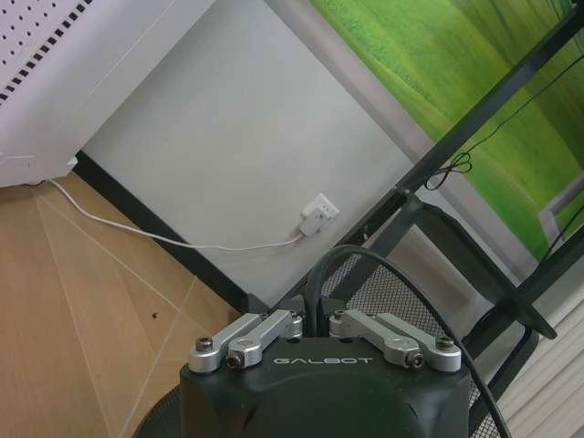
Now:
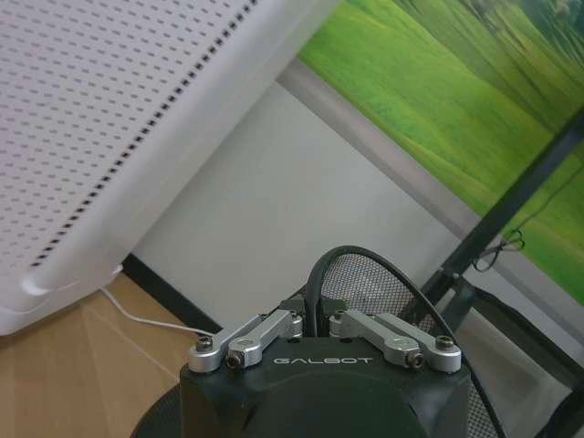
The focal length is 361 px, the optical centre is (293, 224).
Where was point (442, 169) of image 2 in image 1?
[405, 94]
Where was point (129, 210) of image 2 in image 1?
[85, 81]
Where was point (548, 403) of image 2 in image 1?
[473, 317]
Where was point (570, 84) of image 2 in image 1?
[534, 20]
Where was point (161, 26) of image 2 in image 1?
out of view
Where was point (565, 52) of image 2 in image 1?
out of view
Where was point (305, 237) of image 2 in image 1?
[267, 152]
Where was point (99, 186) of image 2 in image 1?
[53, 42]
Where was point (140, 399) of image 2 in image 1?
[98, 282]
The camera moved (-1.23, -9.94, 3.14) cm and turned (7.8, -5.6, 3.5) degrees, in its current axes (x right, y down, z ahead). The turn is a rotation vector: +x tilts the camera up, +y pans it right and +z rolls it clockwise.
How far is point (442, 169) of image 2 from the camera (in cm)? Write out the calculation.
Same point in image 1: (405, 94)
Lens distortion: small
With the camera's turn undone = (405, 94) rotated by (-7.8, 5.6, -3.5) degrees = (433, 136)
Parallax in y = 136 - 169 = -33 px
Pixels from centre = 136 - 224 = -88 px
Depth = (focal length · move down - pixels from centre · move ahead) / parallax = (361 · (-9.94) - (-88) · 3.14) / (-33) = (-3588.34 - (-276.32)) / (-33) = -3312.02 / (-33) = 100.4 cm
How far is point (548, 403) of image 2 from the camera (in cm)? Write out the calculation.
Same point in image 1: (473, 317)
Lens distortion: small
With the camera's turn undone = (473, 317) rotated by (-7.8, 5.6, -3.5) degrees = (537, 365)
Parallax in y = 365 - 403 = -38 px
Pixels from centre = 365 - 224 = 141 px
Depth = (focal length · move down - pixels from centre · move ahead) / parallax = (361 · (-9.94) - 141 · 3.14) / (-38) = (-3588.34 - 442.74) / (-38) = -4031.08 / (-38) = 106.1 cm
